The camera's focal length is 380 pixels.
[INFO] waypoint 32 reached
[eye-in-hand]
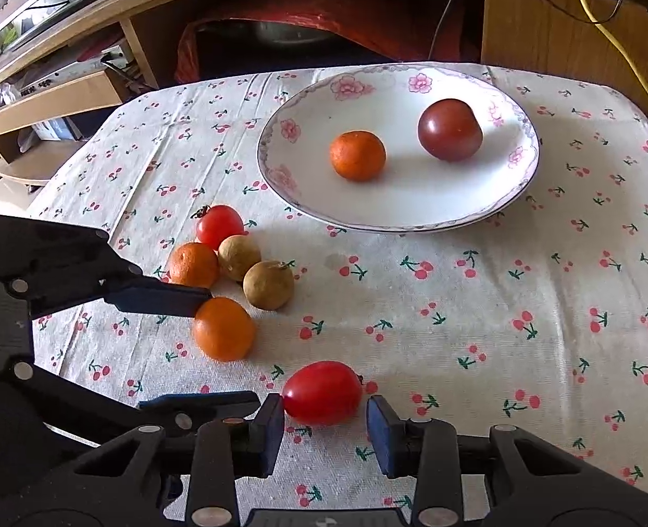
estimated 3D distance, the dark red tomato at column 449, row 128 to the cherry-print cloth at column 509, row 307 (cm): 10.9
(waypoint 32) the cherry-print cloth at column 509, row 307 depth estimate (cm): 17.9
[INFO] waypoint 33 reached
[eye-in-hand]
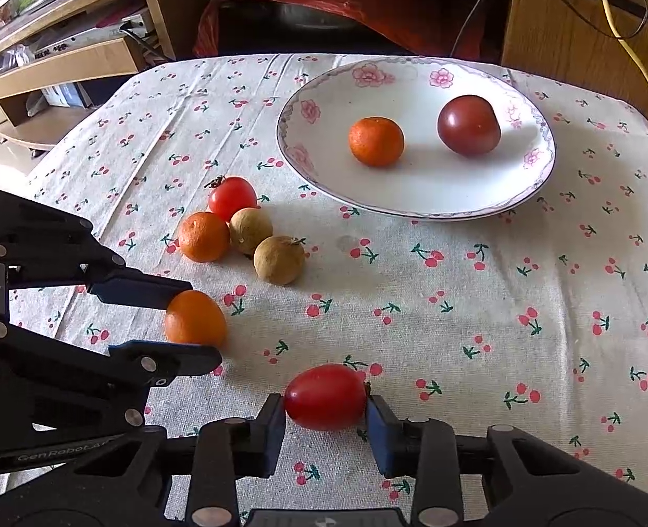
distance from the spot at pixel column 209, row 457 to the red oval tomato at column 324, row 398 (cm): 6.4
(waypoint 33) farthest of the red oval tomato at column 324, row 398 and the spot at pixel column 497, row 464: red oval tomato at column 324, row 398
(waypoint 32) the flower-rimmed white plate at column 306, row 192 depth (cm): 23.2
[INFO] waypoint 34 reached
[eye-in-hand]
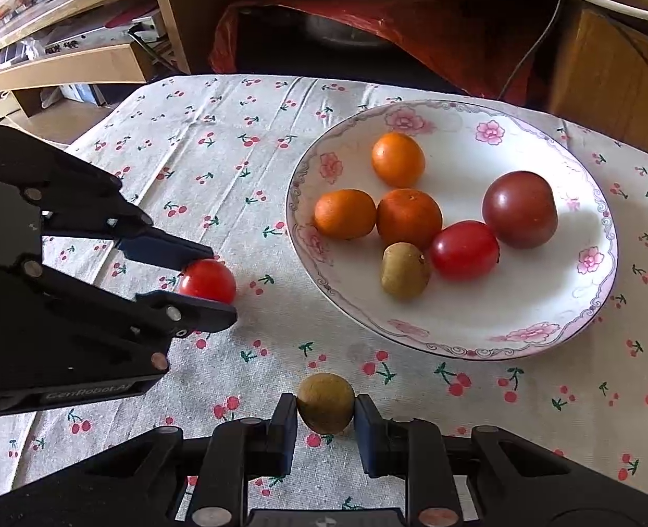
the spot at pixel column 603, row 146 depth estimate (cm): 23.0
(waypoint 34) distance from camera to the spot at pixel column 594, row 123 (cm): 24.7
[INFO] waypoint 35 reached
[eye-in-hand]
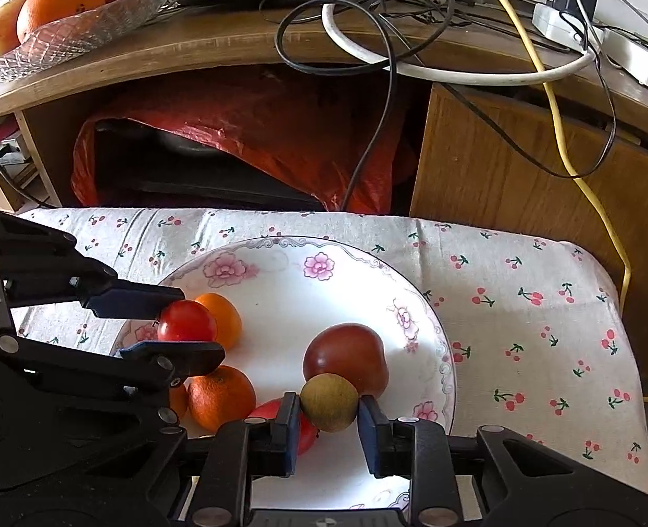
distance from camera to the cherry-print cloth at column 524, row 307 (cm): 22.2
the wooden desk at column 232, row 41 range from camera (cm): 21.4
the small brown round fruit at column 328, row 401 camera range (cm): 13.6
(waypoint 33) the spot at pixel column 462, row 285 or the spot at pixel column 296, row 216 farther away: spot at pixel column 296, row 216
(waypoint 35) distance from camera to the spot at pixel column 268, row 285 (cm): 23.2
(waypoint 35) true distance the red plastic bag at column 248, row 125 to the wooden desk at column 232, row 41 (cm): 10.7
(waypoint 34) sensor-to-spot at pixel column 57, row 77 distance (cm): 44.1
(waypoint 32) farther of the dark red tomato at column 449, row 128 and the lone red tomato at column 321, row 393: dark red tomato
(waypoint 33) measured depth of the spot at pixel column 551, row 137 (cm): 20.3
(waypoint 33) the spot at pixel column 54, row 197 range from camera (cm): 27.5
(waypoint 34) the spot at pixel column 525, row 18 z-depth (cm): 35.2
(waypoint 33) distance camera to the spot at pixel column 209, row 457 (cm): 7.3
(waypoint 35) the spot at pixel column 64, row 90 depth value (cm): 23.9
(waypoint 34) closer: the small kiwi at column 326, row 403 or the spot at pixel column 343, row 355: small kiwi at column 326, row 403
